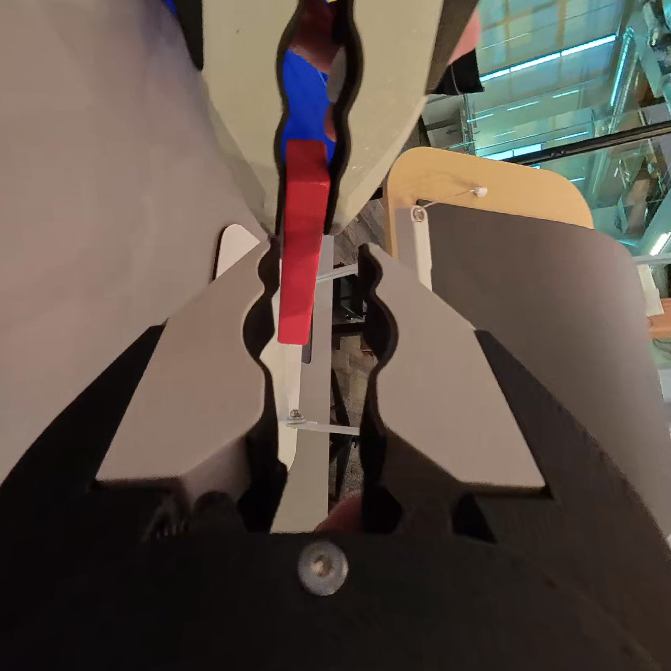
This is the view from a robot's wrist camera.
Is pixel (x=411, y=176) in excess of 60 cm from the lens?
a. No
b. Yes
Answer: a
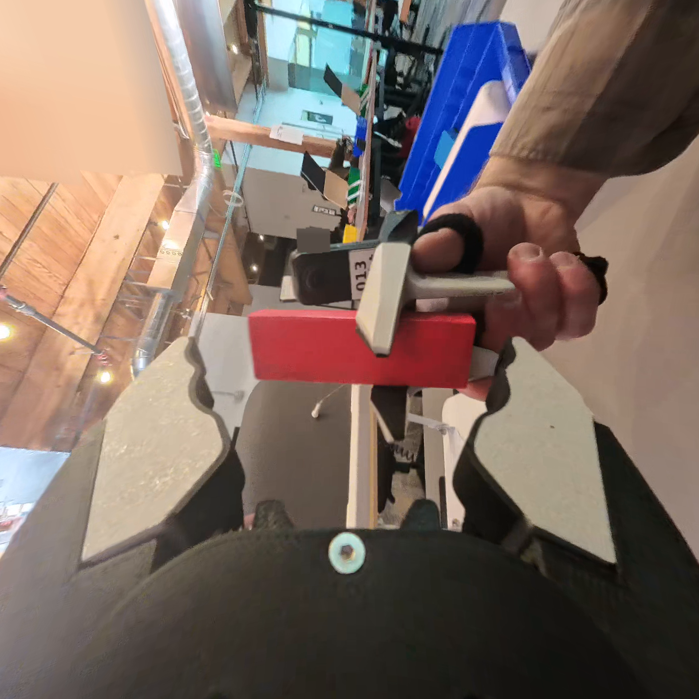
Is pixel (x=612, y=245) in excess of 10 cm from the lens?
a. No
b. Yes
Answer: b
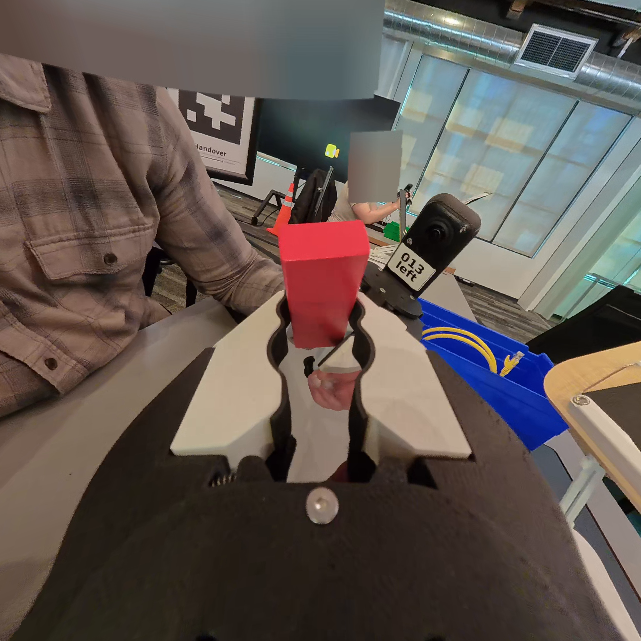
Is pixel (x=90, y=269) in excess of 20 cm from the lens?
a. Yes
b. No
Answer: a
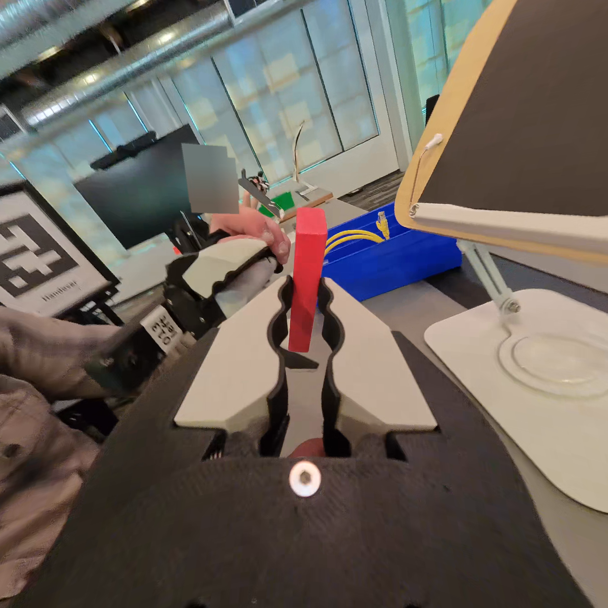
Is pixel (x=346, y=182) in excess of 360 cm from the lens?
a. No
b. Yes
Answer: b
